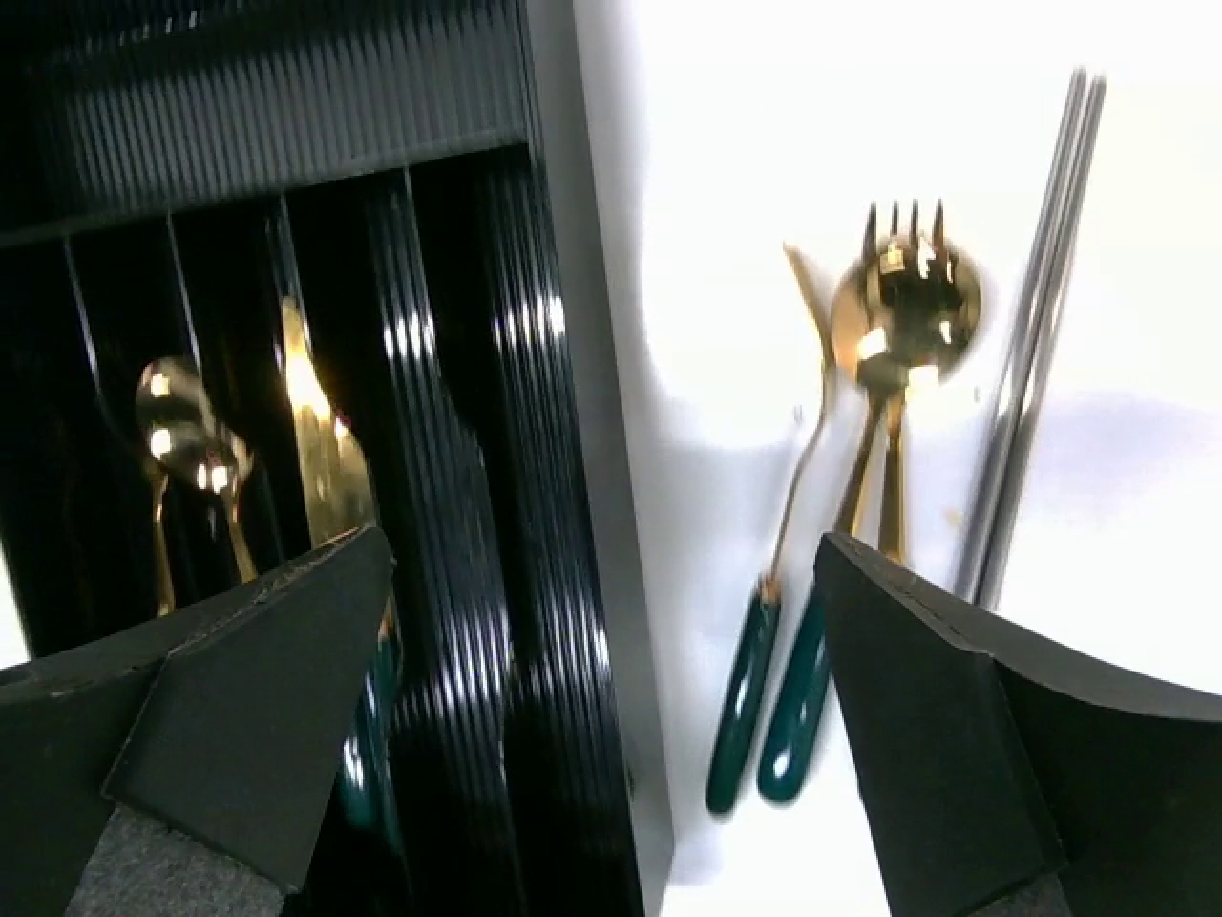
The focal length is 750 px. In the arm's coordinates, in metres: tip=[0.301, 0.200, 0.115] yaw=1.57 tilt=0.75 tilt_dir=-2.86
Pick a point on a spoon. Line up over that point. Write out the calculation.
Spoon: at (188, 440)
Spot straight below the gripper: (692, 465)
Error right in the image ≈ -0.171 m
Error up in the image ≈ 0.006 m
Image right, in the arm's axes = (cos(yaw), sin(yaw)) = (cos(1.57), sin(1.57)) = (0.001, 1.000)
Image up, in the arm's axes = (-sin(yaw), cos(yaw)) = (-1.000, 0.001)
Move = error right * image right + error up * image up = -0.171 * (0.001, 1.000) + 0.006 * (-1.000, 0.001) = (-0.006, -0.171) m
New position = tip + move = (0.301, 0.200) + (-0.006, -0.171) = (0.295, 0.029) m
Distance to move = sqrt((-0.006)^2 + (-0.171)^2) = 0.171 m
Lined up to begin with (within 0.02 m)? 0.171 >= 0.02, so no
